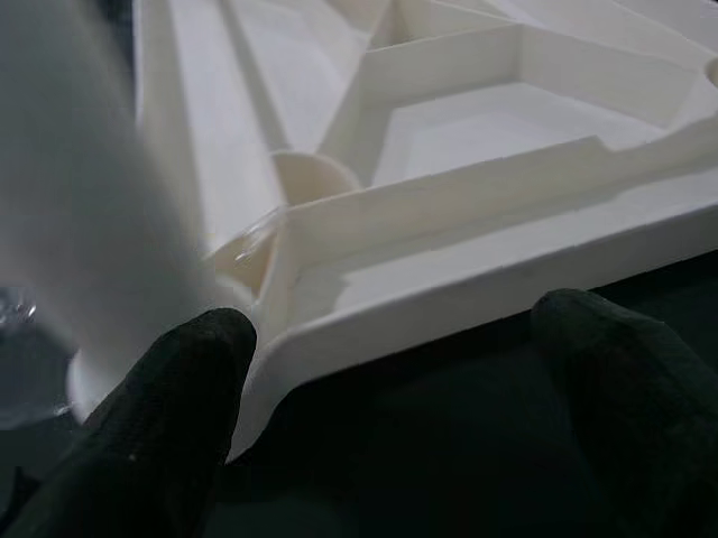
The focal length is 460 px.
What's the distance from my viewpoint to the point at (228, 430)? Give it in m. 0.082
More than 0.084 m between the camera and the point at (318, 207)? Yes
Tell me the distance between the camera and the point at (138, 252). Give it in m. 0.089
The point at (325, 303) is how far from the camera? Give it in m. 0.173
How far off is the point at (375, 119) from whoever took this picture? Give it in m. 0.272
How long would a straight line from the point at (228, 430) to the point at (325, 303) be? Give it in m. 0.093
